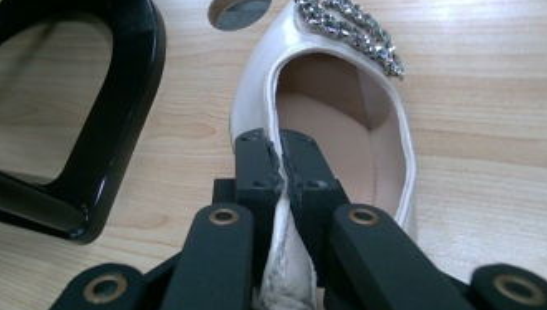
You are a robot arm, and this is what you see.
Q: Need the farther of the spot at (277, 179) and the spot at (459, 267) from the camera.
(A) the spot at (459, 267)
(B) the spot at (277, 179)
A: (A)
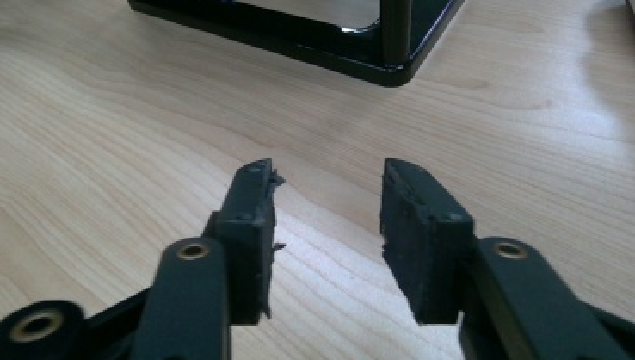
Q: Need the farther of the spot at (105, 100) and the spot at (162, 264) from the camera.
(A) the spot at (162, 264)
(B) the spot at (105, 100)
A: (B)
